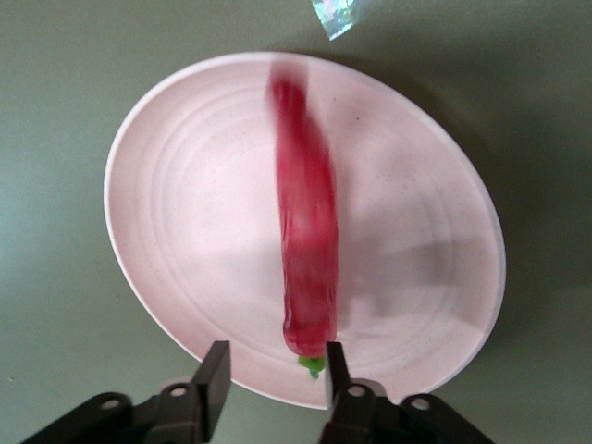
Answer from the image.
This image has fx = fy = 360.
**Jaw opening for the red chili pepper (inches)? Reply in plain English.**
The red chili pepper is roughly 1.0 inches across.

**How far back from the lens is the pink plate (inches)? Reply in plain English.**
The range from the camera to the pink plate is 7.5 inches.

